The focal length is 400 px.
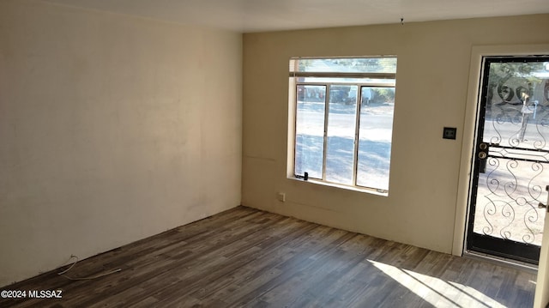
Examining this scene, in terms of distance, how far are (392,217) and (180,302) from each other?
2.42 meters

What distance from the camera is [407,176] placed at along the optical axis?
166 inches

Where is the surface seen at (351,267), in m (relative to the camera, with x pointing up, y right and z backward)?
(-1.05, 0.71, -3.74)

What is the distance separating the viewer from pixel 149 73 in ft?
13.7

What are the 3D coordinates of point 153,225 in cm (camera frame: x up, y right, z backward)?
(-78, -133, -441)

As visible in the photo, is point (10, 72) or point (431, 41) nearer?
point (10, 72)

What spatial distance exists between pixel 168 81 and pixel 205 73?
0.56 meters

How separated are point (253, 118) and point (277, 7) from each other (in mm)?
2125

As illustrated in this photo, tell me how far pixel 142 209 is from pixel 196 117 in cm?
121

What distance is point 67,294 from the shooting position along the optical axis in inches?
124

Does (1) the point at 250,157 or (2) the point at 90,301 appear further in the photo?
(1) the point at 250,157

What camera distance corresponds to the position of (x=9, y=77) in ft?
10.3

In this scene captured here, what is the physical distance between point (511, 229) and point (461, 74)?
5.05ft

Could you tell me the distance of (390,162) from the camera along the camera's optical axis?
4.32m

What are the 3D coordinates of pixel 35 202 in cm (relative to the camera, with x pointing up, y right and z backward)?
(-40, -200, -338)

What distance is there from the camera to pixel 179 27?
14.4ft

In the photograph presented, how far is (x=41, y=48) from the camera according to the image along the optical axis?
3.28 meters

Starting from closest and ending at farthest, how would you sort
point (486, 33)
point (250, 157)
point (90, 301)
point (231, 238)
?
1. point (90, 301)
2. point (486, 33)
3. point (231, 238)
4. point (250, 157)

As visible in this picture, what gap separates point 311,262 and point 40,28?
3087 mm

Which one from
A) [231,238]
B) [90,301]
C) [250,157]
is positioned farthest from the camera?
[250,157]

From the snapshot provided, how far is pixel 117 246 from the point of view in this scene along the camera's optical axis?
407 cm

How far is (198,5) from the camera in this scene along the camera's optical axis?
131 inches
